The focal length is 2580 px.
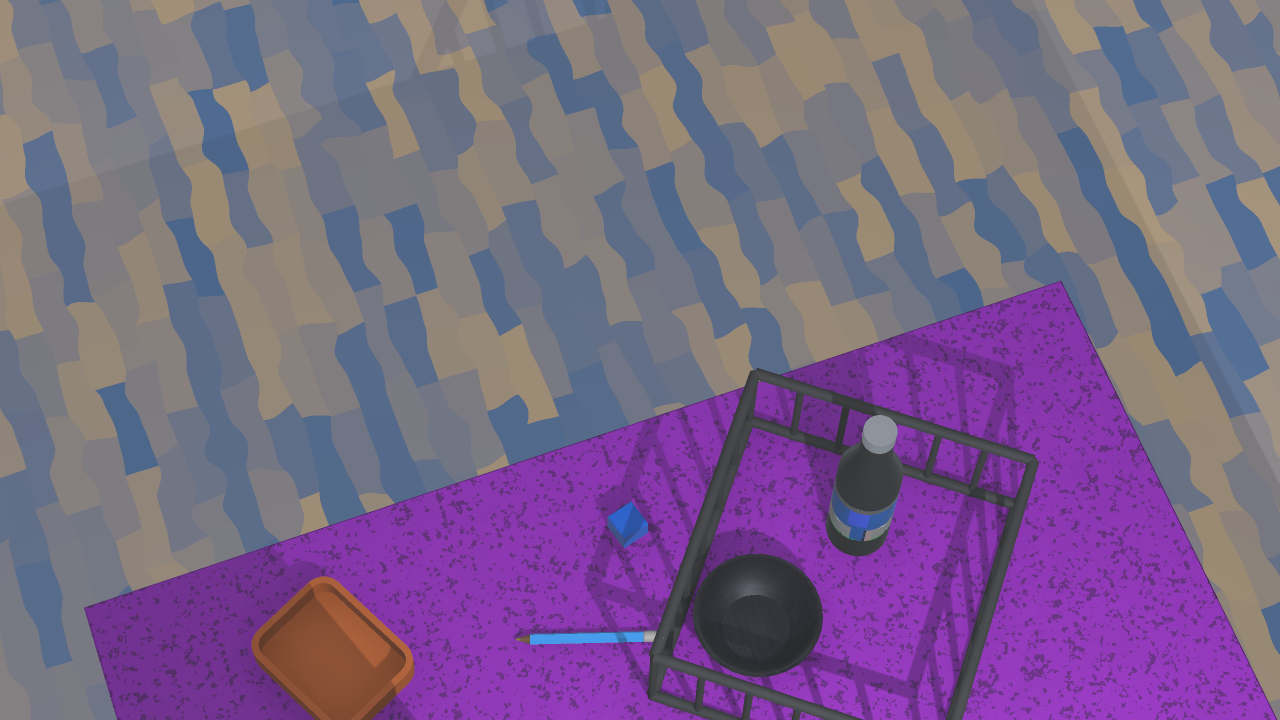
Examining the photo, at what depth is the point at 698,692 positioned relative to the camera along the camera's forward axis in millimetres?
2333

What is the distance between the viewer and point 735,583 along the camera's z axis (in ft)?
7.995

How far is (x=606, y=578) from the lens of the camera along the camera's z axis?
2.452m

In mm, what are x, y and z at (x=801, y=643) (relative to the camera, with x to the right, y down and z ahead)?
(151, 265, 2410)

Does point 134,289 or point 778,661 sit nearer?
point 778,661

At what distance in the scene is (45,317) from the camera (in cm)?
335.9

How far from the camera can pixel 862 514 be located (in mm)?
2369

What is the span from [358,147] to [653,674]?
52.55 inches

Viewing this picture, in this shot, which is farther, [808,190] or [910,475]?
[808,190]

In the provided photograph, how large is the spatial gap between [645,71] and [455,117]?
0.268m

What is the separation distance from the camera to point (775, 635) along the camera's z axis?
242.6cm

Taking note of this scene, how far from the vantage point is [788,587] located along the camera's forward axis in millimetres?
2433

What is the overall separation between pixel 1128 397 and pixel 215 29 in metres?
1.333

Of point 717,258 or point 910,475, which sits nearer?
point 910,475

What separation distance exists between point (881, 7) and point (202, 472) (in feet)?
3.719

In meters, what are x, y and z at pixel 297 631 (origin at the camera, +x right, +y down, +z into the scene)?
(-0.322, 0.255, 2.423)

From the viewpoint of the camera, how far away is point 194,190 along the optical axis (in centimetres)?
344.2

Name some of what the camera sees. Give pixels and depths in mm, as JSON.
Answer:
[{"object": "block", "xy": [627, 524], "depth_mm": 2446}, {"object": "pencil", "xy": [589, 637], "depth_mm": 2417}]
